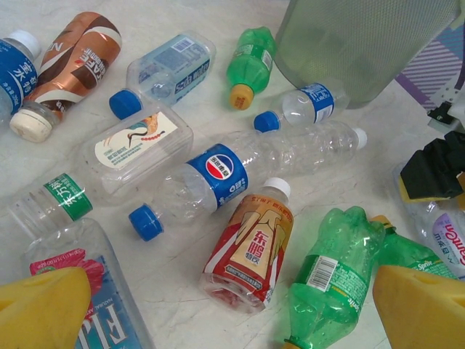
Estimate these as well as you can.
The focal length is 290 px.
> If image x increased to the left instead, would the x of the green bottle at (330, 280) minus the x of the brown-labelled bottle at (73, 62) be positive or negative?
negative
> Project the centers of the green bottle at (330, 280) and the red-and-gold labelled bottle at (251, 251) onto the image's horizontal axis. Which end of the resulting interval, left or right, comes from the green bottle at (330, 280)?
right
> Between the brown-labelled bottle at (73, 62) and the image centre, which has the larger pixel x-coordinate, the centre or the object?
the centre
